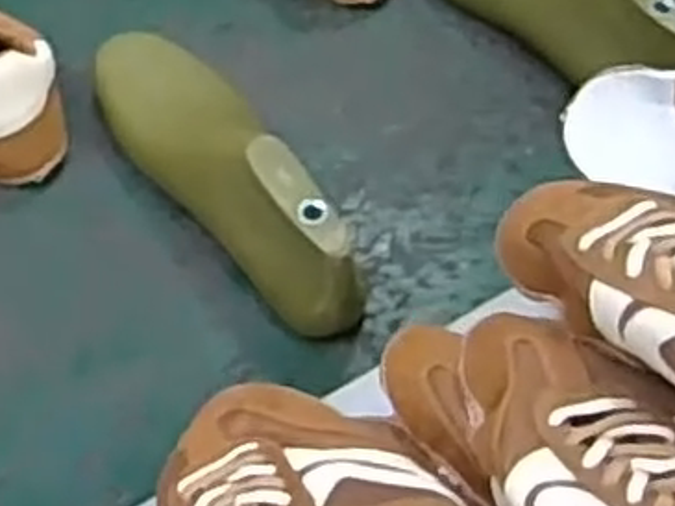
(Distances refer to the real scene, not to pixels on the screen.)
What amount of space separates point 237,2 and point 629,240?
0.446 m

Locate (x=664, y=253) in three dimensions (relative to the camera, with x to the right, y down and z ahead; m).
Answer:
(0.130, 0.001, 0.479)

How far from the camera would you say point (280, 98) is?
2.633ft

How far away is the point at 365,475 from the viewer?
497 mm

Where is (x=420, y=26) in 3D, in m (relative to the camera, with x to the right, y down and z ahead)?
(0.057, -0.157, 0.844)

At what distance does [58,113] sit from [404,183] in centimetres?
22.6

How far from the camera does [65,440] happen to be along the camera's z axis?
64.6 centimetres

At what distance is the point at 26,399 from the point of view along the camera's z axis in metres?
0.663

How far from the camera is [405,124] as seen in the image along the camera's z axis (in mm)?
791

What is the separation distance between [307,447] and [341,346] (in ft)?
0.558

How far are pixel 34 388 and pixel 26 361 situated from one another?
20 mm

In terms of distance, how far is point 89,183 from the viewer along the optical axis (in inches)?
29.74

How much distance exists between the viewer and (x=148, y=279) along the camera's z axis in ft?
2.343

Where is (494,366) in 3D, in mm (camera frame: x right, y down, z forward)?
(66, 48, 500)

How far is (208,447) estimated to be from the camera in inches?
21.82

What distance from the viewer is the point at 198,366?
67.1 centimetres
